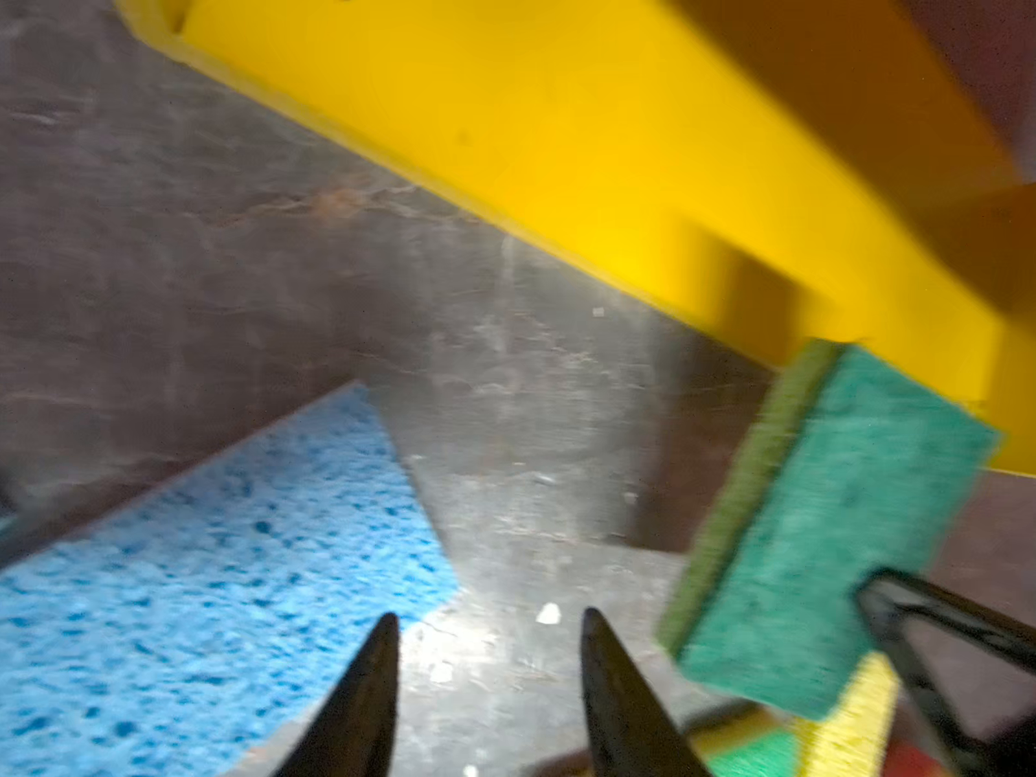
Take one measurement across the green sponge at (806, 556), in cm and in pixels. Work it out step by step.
Physical span ≈ 11.4 cm
Endpoints: (730, 691), (907, 378)
Span in the image = √((907 - 730)² + (691 - 378)²) = 360 px
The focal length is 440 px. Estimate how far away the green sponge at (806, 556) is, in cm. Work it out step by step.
Distance = focal length × physical span / span in the image = 440 × 11.4 / 360 = 13.9 cm
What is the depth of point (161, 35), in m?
0.116
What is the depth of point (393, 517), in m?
0.139
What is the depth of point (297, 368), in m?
0.139
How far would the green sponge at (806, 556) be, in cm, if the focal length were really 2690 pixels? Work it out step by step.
Distance = focal length × physical span / span in the image = 2690 × 11.4 / 360 = 85.2 cm
